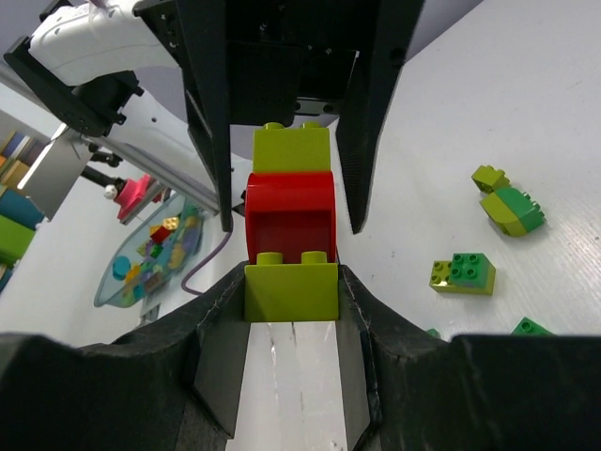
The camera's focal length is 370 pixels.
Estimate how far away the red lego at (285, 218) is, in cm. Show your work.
True size: about 3.2 cm
Edge pixels: (246, 219), (334, 217)
Size in pixels = sqrt((334 - 246)^2 + (219 - 217)^2) = 88 px
Depth = focal length * true size / size in pixels = 370 * 3.2 / 88 = 13.5 cm
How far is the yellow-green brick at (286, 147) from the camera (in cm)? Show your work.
True size: about 3.0 cm
Edge pixels: (254, 148), (329, 147)
Size in pixels = sqrt((329 - 254)^2 + (148 - 147)^2) = 75 px
Depth = focal length * true size / size in pixels = 370 * 3.0 / 75 = 14.8 cm
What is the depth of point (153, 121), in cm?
47.5
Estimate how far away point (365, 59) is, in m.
0.17
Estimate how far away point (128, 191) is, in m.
1.38
